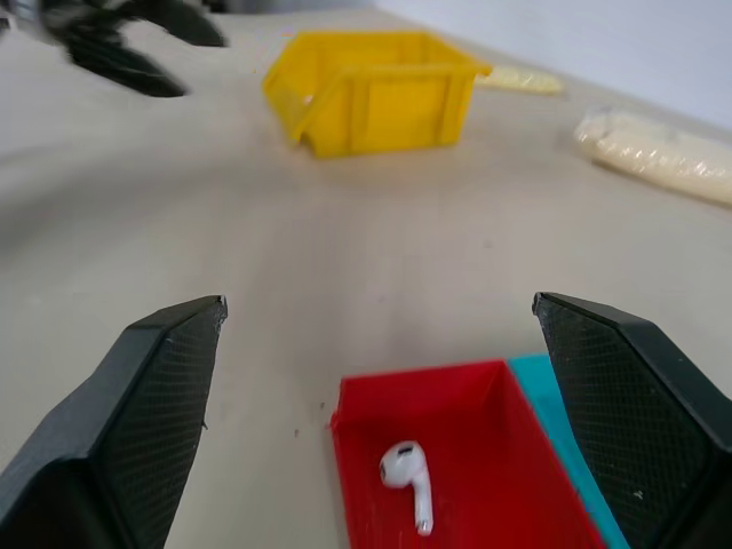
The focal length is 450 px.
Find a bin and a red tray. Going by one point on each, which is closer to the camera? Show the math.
Bin: at (347, 92), depth: about 35.5 cm
Red tray: at (471, 452), depth: about 19.7 cm
Comparison: 19.7 < 35.5
Closer: red tray
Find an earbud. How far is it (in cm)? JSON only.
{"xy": [405, 462], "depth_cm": 18.4}
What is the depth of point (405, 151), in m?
0.446
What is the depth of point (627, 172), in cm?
43.7
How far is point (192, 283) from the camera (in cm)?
27.7
